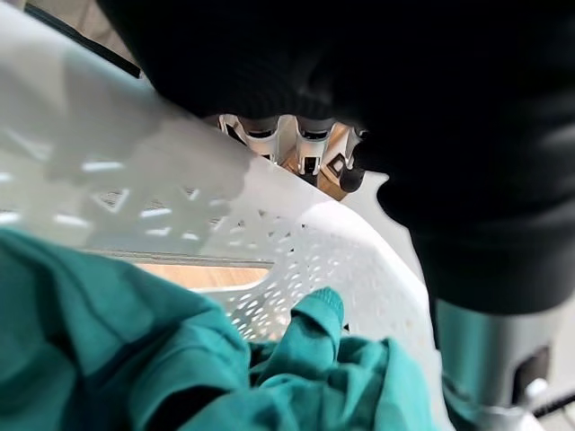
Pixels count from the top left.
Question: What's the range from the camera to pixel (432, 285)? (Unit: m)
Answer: 0.069 metres

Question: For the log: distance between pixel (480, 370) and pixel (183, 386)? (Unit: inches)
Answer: 2.9 inches

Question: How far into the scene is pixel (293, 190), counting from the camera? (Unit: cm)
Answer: 13.5 centimetres

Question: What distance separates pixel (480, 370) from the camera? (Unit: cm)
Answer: 7.0 centimetres

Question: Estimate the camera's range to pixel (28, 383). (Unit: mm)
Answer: 61 millimetres

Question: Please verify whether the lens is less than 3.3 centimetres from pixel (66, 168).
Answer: no

